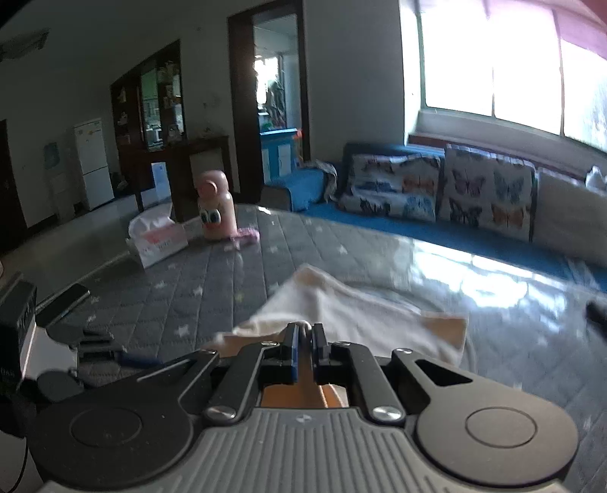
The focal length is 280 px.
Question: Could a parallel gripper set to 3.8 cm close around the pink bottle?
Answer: no

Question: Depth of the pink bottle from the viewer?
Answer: 59.2 cm

